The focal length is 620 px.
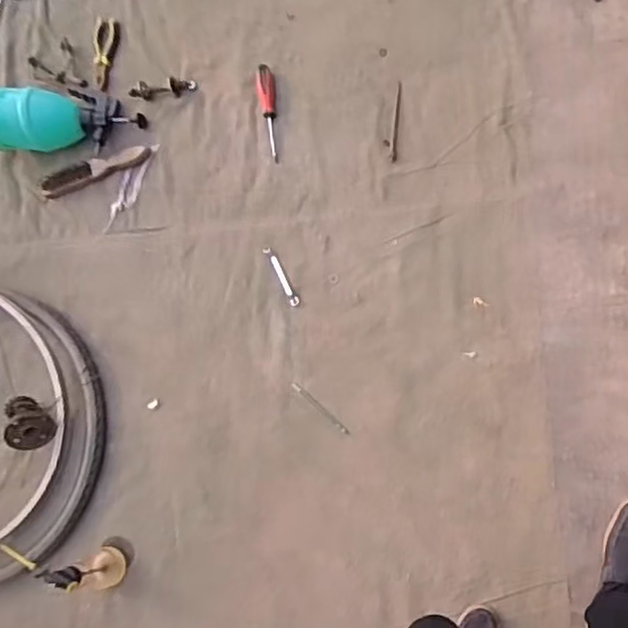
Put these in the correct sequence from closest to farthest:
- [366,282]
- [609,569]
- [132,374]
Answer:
[609,569] < [366,282] < [132,374]

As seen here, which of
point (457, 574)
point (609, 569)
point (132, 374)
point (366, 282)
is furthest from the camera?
point (132, 374)

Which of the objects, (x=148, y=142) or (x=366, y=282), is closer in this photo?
(x=366, y=282)

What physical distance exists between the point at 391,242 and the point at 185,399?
0.522m

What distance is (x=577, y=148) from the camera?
1.158 metres

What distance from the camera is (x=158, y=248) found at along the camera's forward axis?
143.4 cm

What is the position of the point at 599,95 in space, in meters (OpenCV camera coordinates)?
(0.549, -0.416, 1.135)

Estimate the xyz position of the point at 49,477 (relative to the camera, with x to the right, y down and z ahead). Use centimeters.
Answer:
(-51.2, 34.9, 142.3)

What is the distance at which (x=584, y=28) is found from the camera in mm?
1190

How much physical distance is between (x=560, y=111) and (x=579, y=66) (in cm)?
11.7

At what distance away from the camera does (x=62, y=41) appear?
152.9 cm

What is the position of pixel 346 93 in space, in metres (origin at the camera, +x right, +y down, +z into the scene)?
(0.087, -0.440, 1.342)

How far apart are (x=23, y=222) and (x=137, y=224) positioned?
26.1cm

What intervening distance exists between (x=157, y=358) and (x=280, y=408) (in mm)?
281

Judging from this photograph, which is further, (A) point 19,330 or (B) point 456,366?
(A) point 19,330

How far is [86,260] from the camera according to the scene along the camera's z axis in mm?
1488

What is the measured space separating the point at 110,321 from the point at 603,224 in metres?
1.029

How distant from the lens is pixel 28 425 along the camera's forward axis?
4.580ft

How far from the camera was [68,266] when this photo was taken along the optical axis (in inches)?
59.43

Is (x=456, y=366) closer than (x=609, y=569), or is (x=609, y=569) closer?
(x=609, y=569)

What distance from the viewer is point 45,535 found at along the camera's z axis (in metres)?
1.417

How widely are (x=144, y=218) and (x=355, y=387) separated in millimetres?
574

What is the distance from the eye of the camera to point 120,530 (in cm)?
136.3
